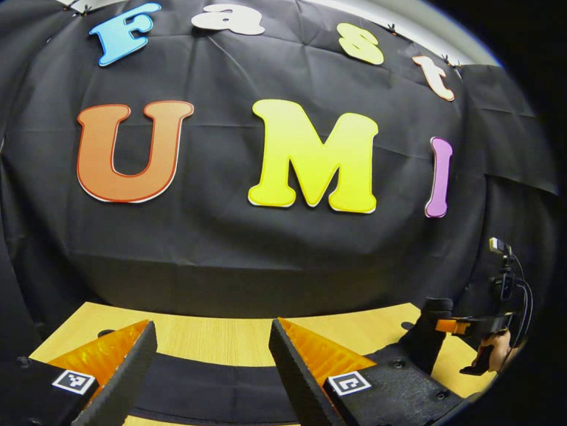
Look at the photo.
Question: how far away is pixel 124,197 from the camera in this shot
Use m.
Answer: 0.392 metres

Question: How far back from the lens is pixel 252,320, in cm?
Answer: 53.4 centimetres

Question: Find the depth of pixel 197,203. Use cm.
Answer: 44.0 centimetres

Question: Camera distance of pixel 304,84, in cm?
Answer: 50.4 centimetres

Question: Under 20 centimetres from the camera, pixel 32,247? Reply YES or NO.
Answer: NO

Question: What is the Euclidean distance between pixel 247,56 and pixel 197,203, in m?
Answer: 0.432 metres

